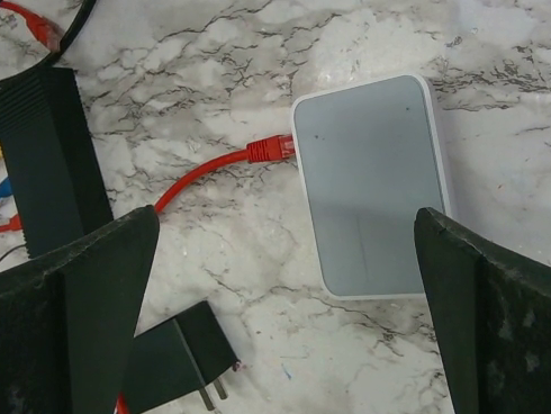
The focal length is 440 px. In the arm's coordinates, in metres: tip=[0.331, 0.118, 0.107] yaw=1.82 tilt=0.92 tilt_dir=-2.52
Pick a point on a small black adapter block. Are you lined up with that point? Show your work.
Small black adapter block: at (181, 354)
Going straight down, the gripper lands at: (352, 196)
Gap right in the image ~ -0.104 m
Gap up in the image ~ -0.096 m
Image right, in the arm's axes = (cos(yaw), sin(yaw)) = (cos(1.82), sin(1.82)) = (-0.247, 0.969)
Image up, in the arm's axes = (-sin(yaw), cos(yaw)) = (-0.969, -0.247)
Move = gap right * image right + gap up * image up = -0.104 * (-0.247, 0.969) + (-0.096) * (-0.969, -0.247) = (0.119, -0.077) m
Goal = tip + move = (0.331, 0.118) + (0.119, -0.077) = (0.450, 0.041) m
Distance to move = sqrt(0.119**2 + (-0.077)**2) = 0.142 m
Lined up (within 0.02 m)? 0.142 >= 0.02, so no
